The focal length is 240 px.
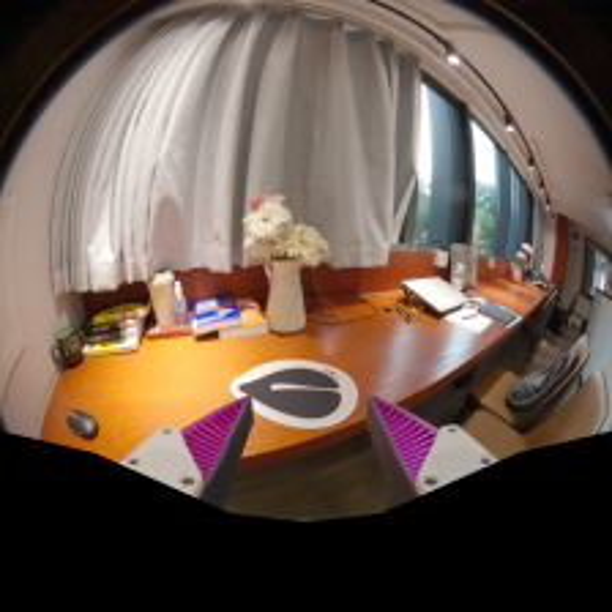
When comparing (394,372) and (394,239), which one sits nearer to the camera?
(394,372)

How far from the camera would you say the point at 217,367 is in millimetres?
536

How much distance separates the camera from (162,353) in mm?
558

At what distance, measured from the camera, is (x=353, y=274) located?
1035 mm

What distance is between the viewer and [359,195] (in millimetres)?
755

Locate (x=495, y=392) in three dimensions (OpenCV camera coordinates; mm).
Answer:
(903, 414, 801)

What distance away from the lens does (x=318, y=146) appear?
71.7cm

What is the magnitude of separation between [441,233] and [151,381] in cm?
165.4

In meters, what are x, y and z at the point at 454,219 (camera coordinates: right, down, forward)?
(1.025, -0.589, 1.342)

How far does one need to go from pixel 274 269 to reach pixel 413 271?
2.779 feet

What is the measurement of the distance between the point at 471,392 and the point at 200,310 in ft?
3.803

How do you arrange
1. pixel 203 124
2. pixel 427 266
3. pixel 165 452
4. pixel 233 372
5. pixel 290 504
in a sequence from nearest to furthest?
pixel 165 452
pixel 233 372
pixel 203 124
pixel 290 504
pixel 427 266

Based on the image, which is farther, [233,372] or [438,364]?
[438,364]

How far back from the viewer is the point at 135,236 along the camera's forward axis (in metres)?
0.491

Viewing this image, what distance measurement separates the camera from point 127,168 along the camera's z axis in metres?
0.399

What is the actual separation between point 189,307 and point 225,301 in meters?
0.149

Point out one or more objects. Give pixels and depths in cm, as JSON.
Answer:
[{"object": "chair", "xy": [493, 392], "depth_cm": 80.4}, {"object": "orange-brown desk", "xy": [165, 397], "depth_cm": 41.3}, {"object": "round white mouse mat", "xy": [301, 400], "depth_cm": 45.6}, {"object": "laptop", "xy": [435, 293], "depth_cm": 95.8}]

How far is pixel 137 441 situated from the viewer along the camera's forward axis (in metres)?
0.291
